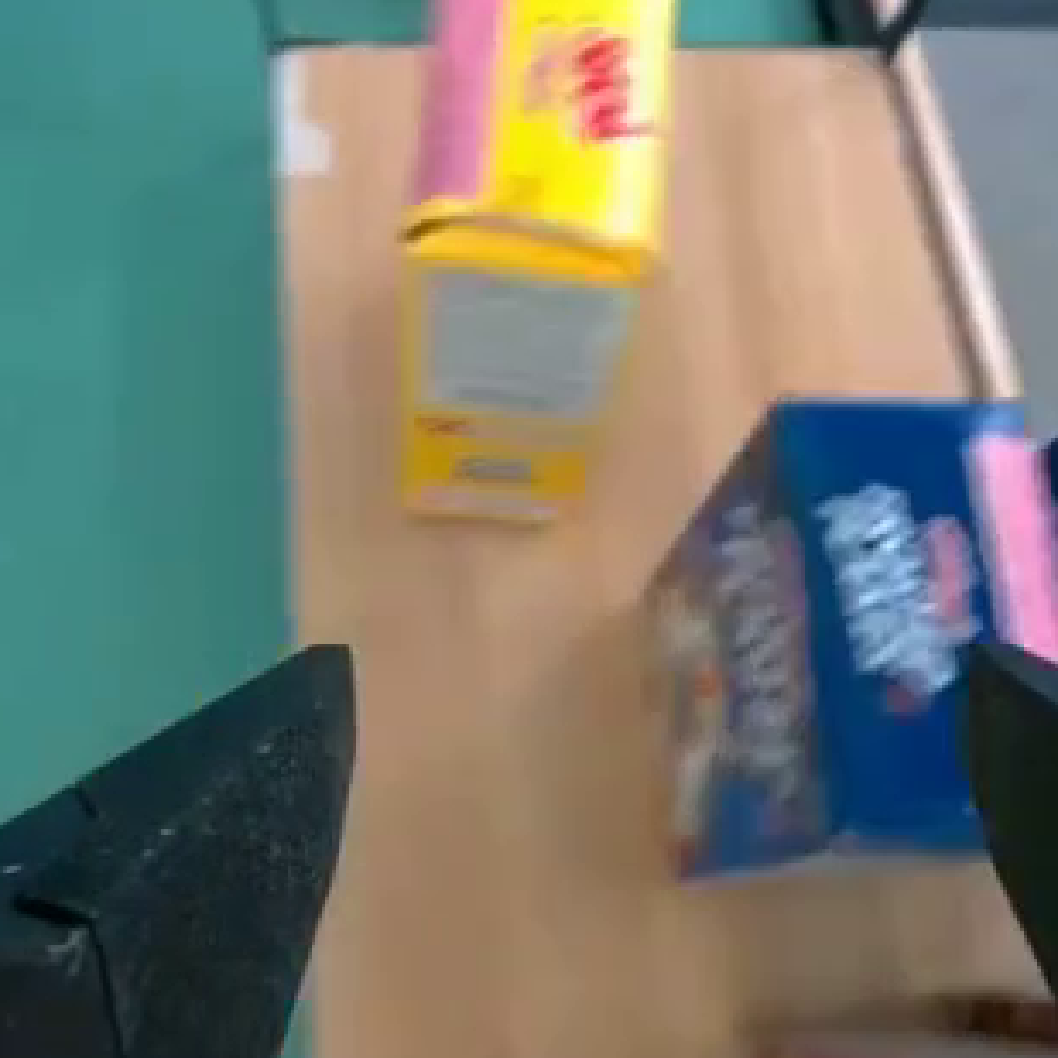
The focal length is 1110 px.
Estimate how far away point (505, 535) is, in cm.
32.6
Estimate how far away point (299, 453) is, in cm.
32.9
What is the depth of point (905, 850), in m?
0.178
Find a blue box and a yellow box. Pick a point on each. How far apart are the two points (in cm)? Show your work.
Blue box: at (809, 645), depth ≈ 18.2 cm
Yellow box: at (532, 231), depth ≈ 18.9 cm
Gap in the image plane ≈ 8.3 cm
Depth gap = 18.9 - 18.2 = 0.7 cm
Distance = √(gap in the image plane² + depth gap²) = √(8.3² + 0.7²) = 8.3 cm
